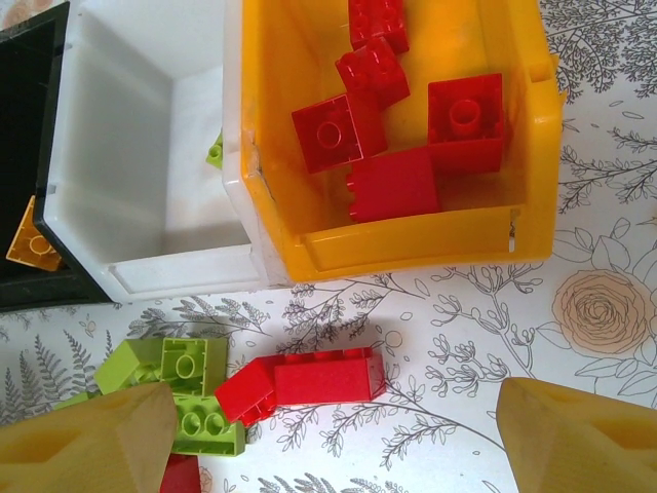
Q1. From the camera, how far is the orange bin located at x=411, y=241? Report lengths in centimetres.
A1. I'd say 17.9 centimetres.

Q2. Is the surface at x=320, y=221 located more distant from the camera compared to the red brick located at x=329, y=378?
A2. yes

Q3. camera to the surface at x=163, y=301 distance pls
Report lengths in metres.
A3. I'd say 0.269 metres.

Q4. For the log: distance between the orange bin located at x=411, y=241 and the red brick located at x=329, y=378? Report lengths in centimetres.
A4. Estimated: 7.4 centimetres.

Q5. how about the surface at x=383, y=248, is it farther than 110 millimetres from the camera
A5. yes

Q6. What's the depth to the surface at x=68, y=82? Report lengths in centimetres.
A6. Its depth is about 22.7 centimetres.

